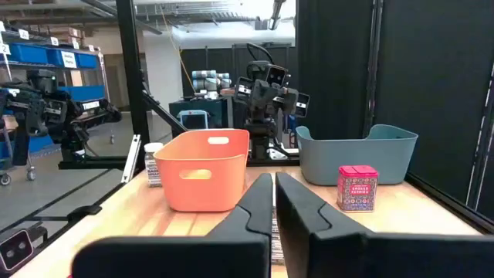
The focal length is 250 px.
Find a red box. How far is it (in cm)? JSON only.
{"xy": [357, 181], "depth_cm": 47.1}
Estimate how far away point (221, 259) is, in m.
0.036
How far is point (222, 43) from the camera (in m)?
4.824
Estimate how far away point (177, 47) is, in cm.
470.5
